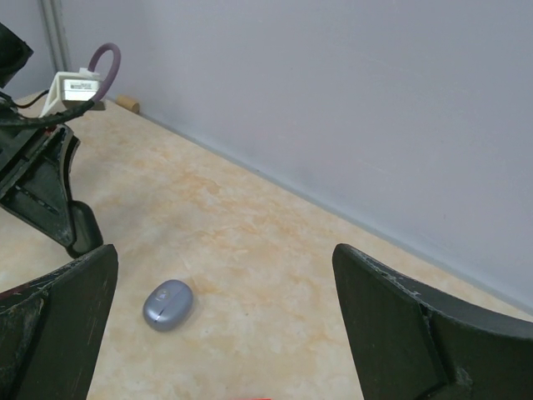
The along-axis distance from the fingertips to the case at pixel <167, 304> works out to 3.8 in.
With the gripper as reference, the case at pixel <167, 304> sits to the left.
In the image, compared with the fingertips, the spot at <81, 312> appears lower.
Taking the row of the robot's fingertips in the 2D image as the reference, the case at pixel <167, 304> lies below it.
